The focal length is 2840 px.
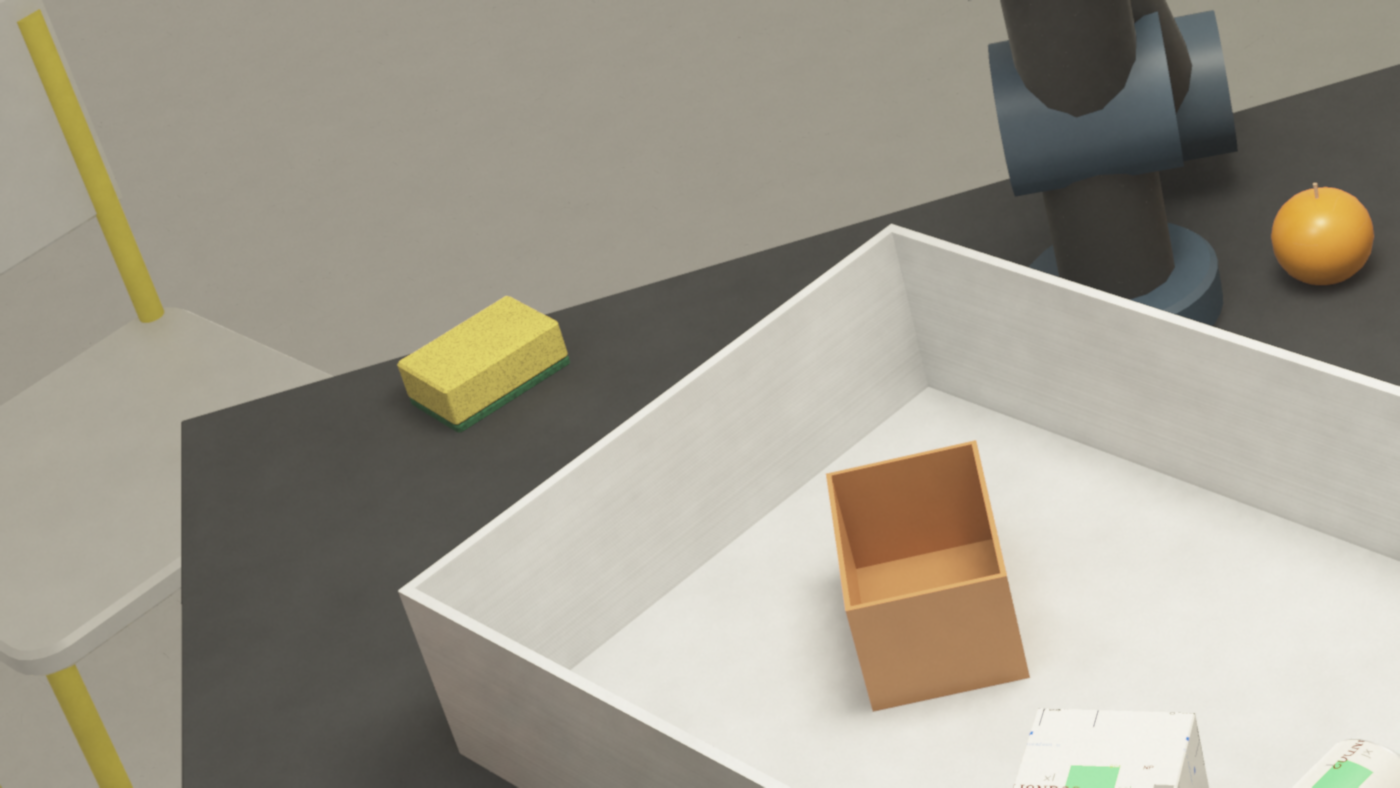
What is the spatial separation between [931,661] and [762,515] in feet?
0.715

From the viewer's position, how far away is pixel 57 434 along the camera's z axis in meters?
2.830

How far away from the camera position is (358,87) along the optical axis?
438.5 cm

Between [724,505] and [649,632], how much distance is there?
0.093 m

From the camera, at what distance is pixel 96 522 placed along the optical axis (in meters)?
2.680

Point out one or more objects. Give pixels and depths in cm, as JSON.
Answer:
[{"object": "sponge", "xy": [483, 363], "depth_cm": 187.8}]

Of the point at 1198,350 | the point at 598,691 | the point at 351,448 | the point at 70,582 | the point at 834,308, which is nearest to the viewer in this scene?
the point at 598,691

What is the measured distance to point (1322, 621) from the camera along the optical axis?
59.90 inches

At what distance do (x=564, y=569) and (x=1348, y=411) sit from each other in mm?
445

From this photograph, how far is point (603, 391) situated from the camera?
188.1 cm

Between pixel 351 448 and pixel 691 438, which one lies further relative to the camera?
pixel 351 448

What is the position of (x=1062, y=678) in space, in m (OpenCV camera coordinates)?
(0.196, 0.154, 1.534)

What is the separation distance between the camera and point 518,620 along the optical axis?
160.2 cm

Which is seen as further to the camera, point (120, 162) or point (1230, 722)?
point (120, 162)

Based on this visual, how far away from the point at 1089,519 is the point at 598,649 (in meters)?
0.295

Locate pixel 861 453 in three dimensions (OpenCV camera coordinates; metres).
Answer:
(0.100, 0.037, 1.749)

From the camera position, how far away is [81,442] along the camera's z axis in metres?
2.806

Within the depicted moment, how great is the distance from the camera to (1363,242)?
175.3 centimetres
